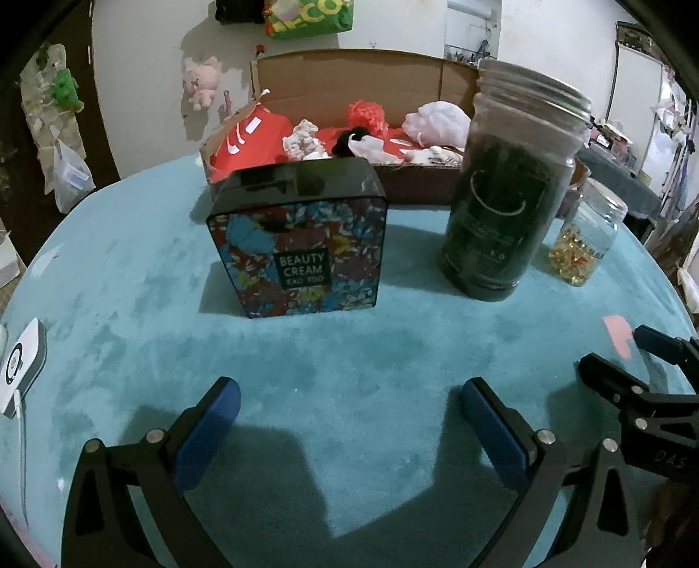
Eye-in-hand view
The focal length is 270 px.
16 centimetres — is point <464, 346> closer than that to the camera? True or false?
True.
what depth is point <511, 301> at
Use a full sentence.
The distance from the camera to point <511, 301> is 14.2 centimetres.
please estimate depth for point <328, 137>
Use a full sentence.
Point <328, 137> has a depth from the camera of 32.0 centimetres.
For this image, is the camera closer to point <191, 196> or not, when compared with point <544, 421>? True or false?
False.
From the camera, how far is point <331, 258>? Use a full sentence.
From the look of it, point <331, 258> is 10.8 centimetres from the camera.
